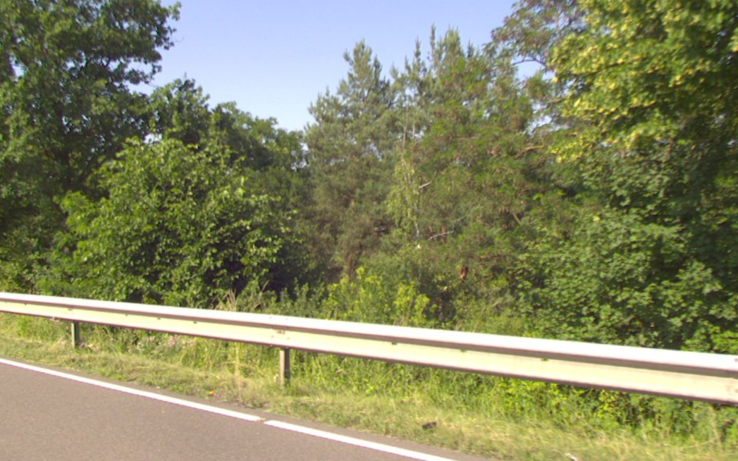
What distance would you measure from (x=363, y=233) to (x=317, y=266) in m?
14.7

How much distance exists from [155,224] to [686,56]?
9305 millimetres

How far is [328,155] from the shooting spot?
103ft

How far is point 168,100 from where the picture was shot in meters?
17.7

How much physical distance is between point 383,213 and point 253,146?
10.1 meters

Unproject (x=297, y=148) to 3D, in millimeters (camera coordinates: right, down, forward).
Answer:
(-3427, -3763, 32911)

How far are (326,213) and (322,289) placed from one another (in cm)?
1984

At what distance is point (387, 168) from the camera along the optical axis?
28.5m

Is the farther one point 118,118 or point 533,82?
point 118,118

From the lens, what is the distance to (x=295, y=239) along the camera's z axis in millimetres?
14013

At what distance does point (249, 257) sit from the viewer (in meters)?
12.6

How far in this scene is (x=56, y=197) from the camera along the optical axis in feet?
52.0

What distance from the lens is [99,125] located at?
1862cm

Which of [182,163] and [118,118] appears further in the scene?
[118,118]

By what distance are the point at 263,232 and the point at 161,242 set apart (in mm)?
1930

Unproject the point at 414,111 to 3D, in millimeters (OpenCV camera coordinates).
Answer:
(1647, -4399, 27328)

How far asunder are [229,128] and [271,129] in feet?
44.9

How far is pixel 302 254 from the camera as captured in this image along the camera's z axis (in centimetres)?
1383

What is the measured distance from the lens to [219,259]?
1278 centimetres

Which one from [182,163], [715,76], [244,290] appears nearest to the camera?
[715,76]

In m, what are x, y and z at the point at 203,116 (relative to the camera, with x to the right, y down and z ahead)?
(-4.46, -2.96, 18.47)

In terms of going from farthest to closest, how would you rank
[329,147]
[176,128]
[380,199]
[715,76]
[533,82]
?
[329,147] > [380,199] > [176,128] > [533,82] > [715,76]

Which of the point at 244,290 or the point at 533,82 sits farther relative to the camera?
the point at 533,82
